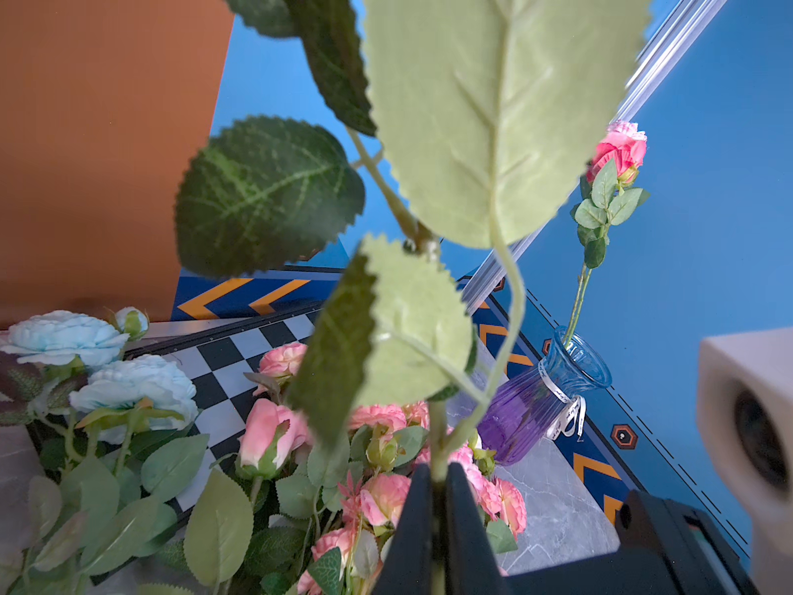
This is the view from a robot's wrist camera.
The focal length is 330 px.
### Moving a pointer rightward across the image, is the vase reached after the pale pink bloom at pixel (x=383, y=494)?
Yes

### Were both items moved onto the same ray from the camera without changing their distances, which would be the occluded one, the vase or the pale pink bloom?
The vase

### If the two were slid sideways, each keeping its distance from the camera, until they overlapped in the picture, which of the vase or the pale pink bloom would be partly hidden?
The vase

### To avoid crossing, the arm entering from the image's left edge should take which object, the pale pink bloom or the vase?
The pale pink bloom

